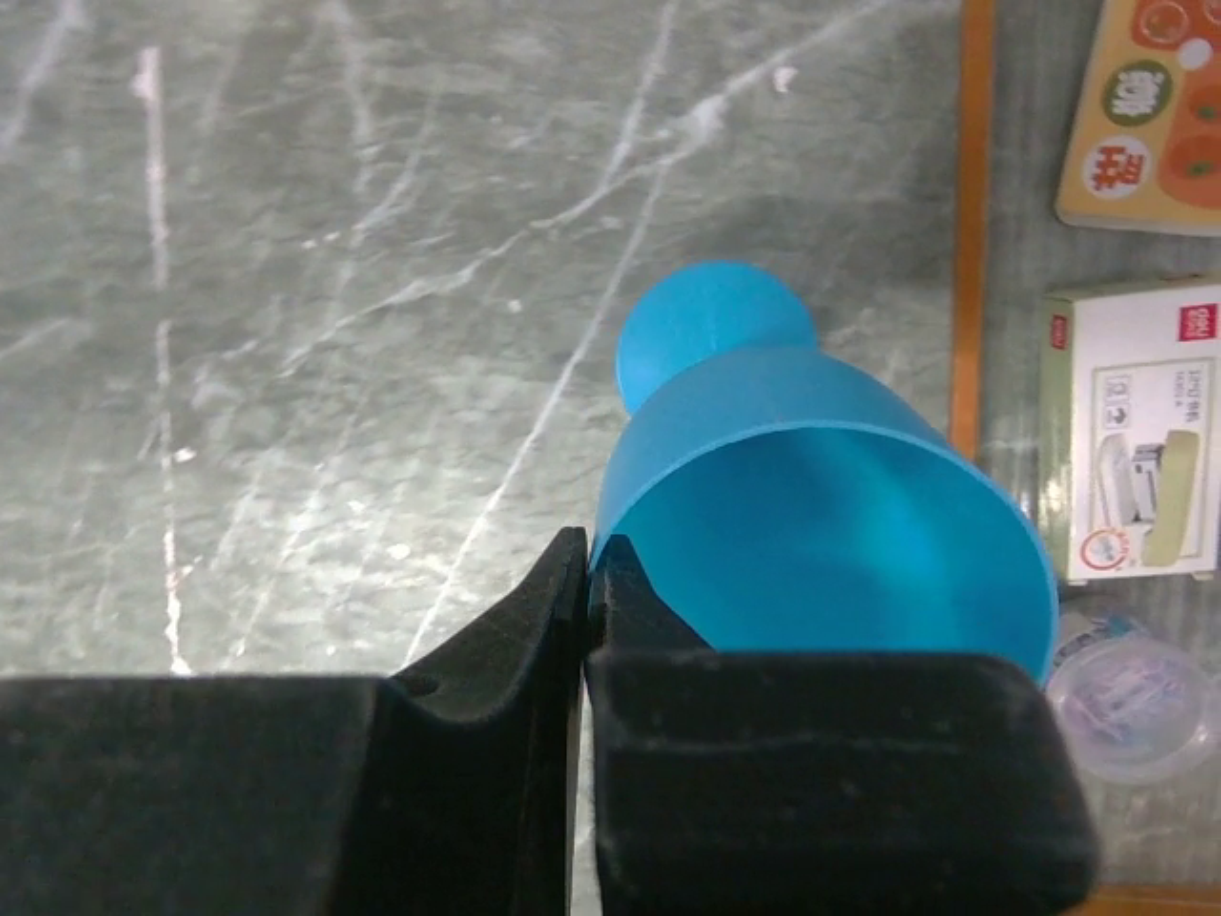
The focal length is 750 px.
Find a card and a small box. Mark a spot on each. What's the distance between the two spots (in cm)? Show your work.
Card: pixel (1155, 86), depth ≈ 26.7 cm
Small box: pixel (1136, 430), depth ≈ 27.7 cm
Gap in the image plane ≈ 12.3 cm
Depth gap = 27.7 − 26.7 = 1.0 cm
Distance = √(gap in the image plane² + depth gap²) = √(12.3² + 1.0²) = 12.3 cm
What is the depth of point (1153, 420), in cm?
27.6
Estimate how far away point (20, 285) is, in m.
0.339
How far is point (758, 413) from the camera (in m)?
0.130
